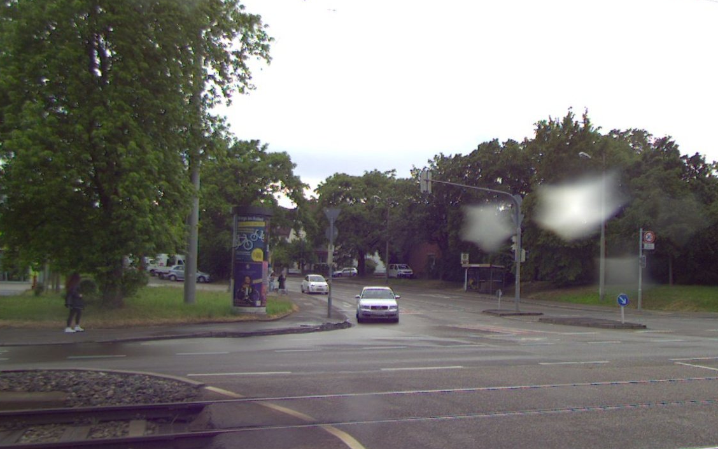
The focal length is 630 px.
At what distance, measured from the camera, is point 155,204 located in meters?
19.9

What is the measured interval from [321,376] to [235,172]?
5819 cm

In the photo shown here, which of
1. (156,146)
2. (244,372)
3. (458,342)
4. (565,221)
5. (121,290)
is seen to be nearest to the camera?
(244,372)

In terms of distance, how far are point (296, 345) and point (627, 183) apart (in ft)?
151

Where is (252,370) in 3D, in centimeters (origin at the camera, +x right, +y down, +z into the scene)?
(-160, 211, 933)

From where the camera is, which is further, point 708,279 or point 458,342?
point 708,279

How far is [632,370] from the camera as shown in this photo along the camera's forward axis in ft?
31.9

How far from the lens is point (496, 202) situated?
57624 mm

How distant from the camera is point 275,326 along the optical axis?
2006 cm

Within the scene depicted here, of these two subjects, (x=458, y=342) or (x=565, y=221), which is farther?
(x=565, y=221)

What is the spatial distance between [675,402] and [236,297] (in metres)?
18.4

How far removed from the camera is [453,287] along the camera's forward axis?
55191 millimetres

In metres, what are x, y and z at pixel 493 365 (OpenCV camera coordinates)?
(2.23, 2.24, 10.20)

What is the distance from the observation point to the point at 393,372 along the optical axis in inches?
362

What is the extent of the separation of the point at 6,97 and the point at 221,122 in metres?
6.26

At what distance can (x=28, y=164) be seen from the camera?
16359 mm

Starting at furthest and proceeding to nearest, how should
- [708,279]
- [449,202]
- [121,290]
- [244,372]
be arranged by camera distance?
1. [449,202]
2. [708,279]
3. [121,290]
4. [244,372]

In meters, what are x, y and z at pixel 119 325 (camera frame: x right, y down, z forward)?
(-6.60, 2.68, 17.29)

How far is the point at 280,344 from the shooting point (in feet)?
43.4

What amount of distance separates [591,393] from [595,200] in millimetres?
43593

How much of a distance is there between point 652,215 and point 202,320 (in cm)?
3319

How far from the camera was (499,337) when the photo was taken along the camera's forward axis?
1561cm

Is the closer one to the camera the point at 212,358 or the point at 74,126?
the point at 212,358
